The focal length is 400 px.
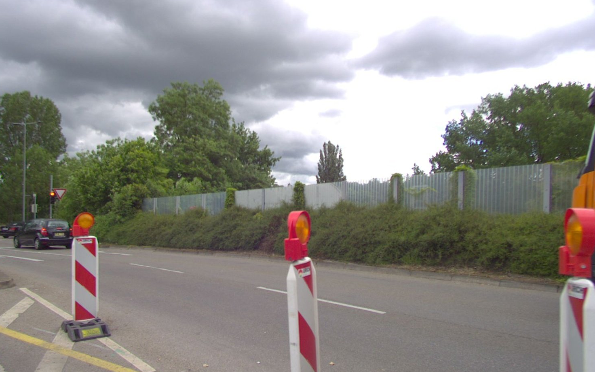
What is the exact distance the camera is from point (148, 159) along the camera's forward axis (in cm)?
2545

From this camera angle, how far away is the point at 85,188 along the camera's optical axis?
2451 cm

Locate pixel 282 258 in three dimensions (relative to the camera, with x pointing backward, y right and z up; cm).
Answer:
(-1291, -49, -229)

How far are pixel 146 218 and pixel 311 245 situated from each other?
35.1 ft

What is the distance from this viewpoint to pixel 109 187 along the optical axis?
995 inches

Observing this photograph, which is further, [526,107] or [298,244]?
[526,107]

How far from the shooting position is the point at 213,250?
605 inches

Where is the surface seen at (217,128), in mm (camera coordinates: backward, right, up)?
(-35643, -7152, 4964)

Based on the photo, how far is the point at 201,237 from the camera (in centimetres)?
1665

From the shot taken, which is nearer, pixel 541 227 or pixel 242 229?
pixel 541 227

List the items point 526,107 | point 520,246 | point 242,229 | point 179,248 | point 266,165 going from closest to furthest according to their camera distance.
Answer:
point 520,246 < point 242,229 < point 179,248 < point 526,107 < point 266,165

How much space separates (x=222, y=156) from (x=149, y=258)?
21226 millimetres

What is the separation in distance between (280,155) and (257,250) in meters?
29.7

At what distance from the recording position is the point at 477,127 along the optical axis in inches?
1196

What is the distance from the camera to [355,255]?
38.9 ft

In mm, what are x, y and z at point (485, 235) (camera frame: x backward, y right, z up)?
(-9866, 4378, -1139)

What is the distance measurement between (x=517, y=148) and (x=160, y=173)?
993 inches

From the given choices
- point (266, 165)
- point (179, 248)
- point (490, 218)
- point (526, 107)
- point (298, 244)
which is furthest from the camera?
point (266, 165)

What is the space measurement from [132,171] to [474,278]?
21.6 meters

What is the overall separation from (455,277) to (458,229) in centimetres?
177

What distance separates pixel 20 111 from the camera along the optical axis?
6677 centimetres

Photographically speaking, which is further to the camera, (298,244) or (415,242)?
(298,244)

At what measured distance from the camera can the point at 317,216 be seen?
45.9 feet
